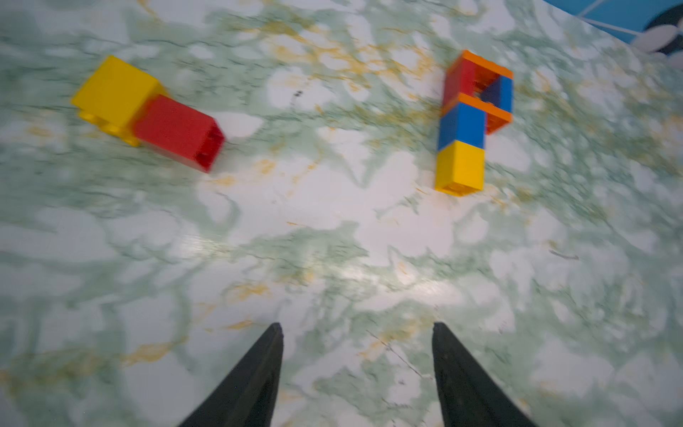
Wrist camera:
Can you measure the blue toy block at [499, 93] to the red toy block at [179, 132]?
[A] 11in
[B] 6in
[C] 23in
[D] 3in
A
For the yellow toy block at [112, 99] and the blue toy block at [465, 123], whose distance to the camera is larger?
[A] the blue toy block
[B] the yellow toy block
A
